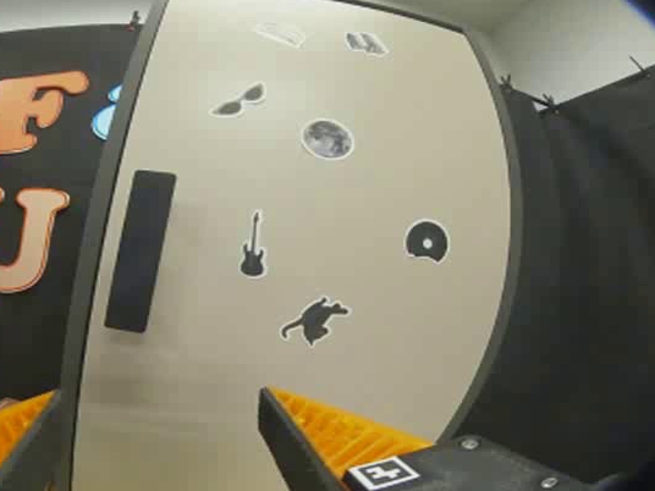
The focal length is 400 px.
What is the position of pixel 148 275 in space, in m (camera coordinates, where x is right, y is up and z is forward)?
(-0.134, -0.026, 0.269)

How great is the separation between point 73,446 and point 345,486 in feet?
1.006

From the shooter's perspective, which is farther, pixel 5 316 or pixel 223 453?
pixel 5 316

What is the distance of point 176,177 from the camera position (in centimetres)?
30.1

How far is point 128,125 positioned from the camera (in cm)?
29.8

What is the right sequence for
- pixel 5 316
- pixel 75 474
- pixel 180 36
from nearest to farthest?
pixel 75 474 < pixel 180 36 < pixel 5 316

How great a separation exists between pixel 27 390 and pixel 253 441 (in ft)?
2.391

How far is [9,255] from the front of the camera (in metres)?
0.636

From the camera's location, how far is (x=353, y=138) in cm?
35.8

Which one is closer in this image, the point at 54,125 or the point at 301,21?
the point at 301,21

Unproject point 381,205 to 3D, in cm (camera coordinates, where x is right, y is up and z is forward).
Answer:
(5.1, 3.9, 35.1)

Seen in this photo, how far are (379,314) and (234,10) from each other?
399 millimetres

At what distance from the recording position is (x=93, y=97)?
748mm

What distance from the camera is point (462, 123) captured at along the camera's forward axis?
40.8 centimetres

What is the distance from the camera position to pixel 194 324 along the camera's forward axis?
28.6 centimetres

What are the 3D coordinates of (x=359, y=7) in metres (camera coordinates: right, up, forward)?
(0.084, 0.351, 0.440)

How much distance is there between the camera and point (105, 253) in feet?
0.904

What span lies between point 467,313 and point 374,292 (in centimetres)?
10.8

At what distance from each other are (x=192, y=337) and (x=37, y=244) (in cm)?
64.7

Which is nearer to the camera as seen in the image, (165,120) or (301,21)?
(165,120)

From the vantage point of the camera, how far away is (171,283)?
0.935 feet

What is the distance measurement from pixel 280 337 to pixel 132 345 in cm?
12.0

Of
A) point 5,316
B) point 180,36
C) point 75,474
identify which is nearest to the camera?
point 75,474
